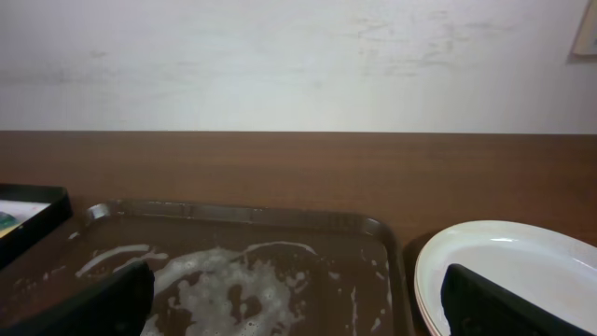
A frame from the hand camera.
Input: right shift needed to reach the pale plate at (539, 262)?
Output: yes
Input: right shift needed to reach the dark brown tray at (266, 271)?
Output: no
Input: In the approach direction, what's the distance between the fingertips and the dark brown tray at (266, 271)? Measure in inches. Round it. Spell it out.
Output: seven inches
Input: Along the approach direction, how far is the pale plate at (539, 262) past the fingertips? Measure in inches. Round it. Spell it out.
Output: six inches
